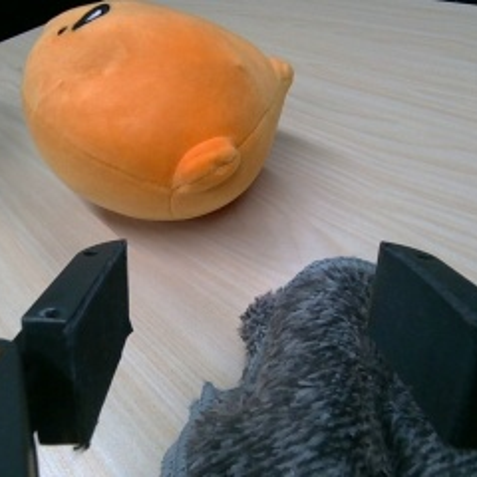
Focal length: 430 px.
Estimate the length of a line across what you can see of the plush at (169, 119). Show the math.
True size ~ 13.1 cm
Opposite edges: (25, 71), (268, 152)
Size in the image = sqrt((268 - 25)**2 + (152 - 71)**2) = 256 px
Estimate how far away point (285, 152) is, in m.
0.29
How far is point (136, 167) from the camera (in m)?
0.20
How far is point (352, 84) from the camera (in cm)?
34.3
